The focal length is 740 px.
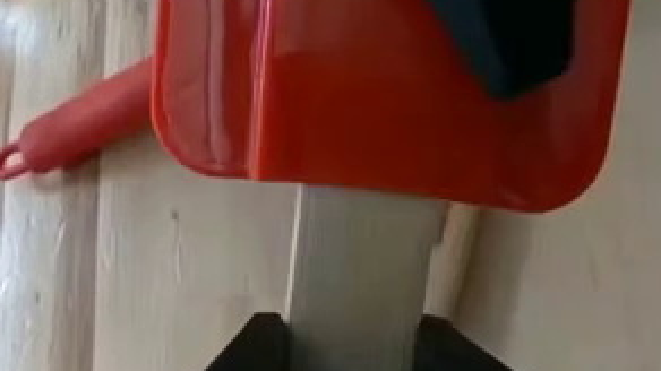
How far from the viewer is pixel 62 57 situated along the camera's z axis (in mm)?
271

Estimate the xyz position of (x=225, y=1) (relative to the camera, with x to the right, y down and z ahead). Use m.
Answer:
(-0.014, -0.024, 0.098)

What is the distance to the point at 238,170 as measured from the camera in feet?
0.326

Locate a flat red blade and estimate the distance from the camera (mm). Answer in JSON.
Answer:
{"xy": [318, 48], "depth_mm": 96}

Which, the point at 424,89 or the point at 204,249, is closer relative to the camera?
the point at 424,89

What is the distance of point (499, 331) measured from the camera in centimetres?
17.9

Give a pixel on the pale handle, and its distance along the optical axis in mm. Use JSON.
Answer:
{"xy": [352, 252], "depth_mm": 101}

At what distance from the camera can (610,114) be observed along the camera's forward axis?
0.102 meters

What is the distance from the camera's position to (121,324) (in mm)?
224

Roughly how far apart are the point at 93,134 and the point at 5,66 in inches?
3.02

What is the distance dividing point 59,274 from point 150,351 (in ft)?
0.157

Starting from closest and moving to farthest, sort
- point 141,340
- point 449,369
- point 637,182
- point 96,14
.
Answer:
1. point 449,369
2. point 637,182
3. point 141,340
4. point 96,14

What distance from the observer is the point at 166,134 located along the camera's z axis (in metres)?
0.101

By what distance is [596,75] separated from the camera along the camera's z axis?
0.100m

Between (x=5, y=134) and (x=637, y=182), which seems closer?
(x=637, y=182)

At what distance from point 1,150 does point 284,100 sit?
0.196 m

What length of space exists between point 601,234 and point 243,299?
97 millimetres

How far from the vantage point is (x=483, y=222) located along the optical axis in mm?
189

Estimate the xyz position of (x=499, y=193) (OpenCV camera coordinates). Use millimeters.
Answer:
(22, 1, 100)
